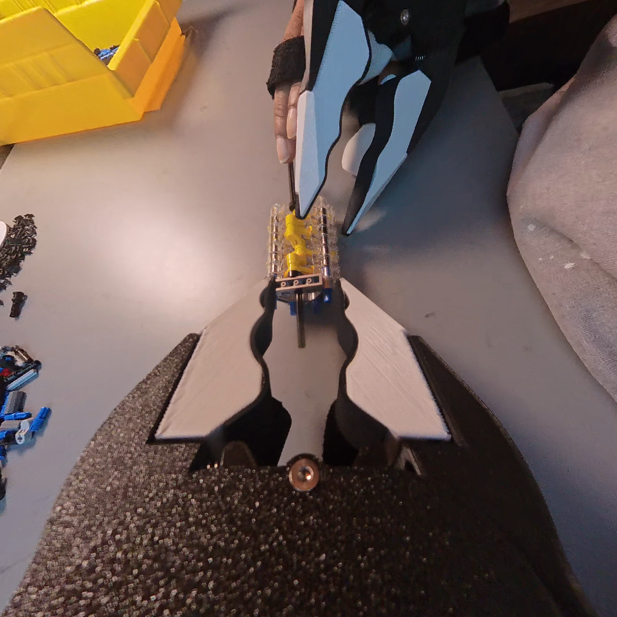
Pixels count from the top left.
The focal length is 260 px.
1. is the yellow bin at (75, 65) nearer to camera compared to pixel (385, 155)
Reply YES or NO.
NO
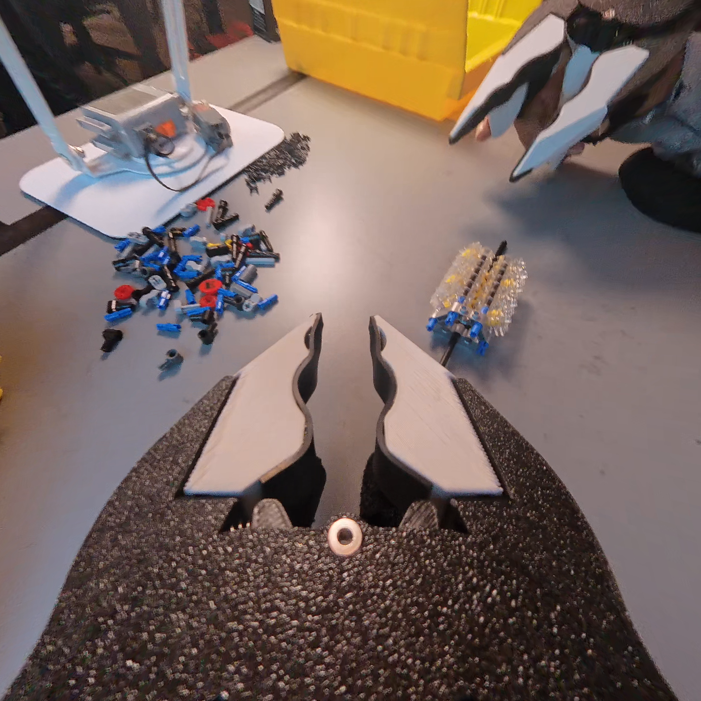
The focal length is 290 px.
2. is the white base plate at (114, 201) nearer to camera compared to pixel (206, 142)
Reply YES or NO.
YES
